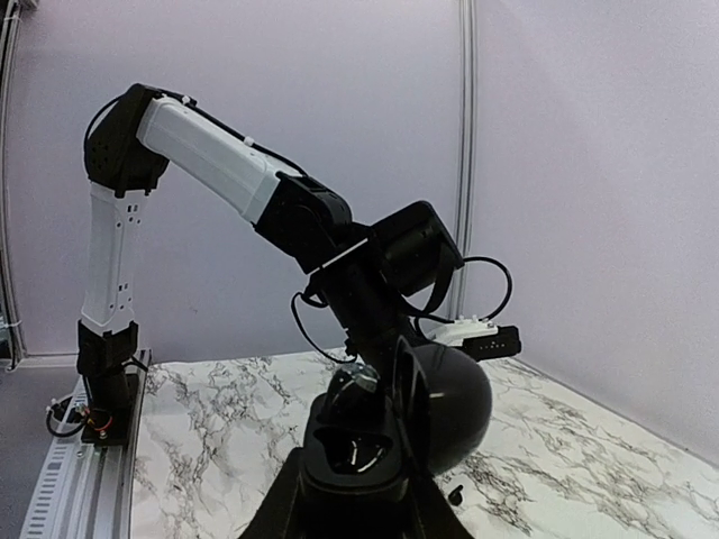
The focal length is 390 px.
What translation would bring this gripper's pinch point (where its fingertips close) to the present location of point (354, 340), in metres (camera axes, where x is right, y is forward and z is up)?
(0.003, 0.253, -0.015)

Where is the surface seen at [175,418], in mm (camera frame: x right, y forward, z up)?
(-254, 496, -221)

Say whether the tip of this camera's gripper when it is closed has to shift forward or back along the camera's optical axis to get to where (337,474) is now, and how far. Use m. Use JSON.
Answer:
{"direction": "back", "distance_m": 0.029}

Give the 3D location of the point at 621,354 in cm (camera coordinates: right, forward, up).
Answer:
(47.2, 54.5, -15.1)

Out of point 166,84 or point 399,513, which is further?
point 166,84

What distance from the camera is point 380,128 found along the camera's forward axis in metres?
0.827

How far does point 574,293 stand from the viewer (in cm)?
64.9

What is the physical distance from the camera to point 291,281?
809 mm

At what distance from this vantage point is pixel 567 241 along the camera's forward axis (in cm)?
66.4

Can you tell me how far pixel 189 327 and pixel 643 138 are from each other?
0.914 metres

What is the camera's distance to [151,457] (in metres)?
0.401

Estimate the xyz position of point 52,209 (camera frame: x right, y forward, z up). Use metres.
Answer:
(-0.561, 0.575, 0.108)

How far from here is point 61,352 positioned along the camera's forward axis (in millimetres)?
624

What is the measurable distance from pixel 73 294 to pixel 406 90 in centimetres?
84.4

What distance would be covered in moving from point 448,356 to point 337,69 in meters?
0.814

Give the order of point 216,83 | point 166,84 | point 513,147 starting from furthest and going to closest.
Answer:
point 513,147 > point 216,83 > point 166,84

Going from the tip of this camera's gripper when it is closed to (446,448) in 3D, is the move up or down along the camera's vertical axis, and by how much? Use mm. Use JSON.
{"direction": "up", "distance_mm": 19}

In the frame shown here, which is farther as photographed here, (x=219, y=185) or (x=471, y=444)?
(x=219, y=185)

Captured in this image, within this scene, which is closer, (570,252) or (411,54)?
(570,252)

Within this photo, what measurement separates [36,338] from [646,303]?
1.130 meters

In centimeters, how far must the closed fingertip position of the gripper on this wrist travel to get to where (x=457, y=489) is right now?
37.4

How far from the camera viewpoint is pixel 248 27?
662mm

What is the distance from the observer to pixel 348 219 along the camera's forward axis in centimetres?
34.5

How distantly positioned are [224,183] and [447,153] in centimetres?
70.8

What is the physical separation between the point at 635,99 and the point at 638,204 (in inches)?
7.23

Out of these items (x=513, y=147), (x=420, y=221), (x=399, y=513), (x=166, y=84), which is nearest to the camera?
(x=399, y=513)

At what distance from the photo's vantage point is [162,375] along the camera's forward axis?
617mm
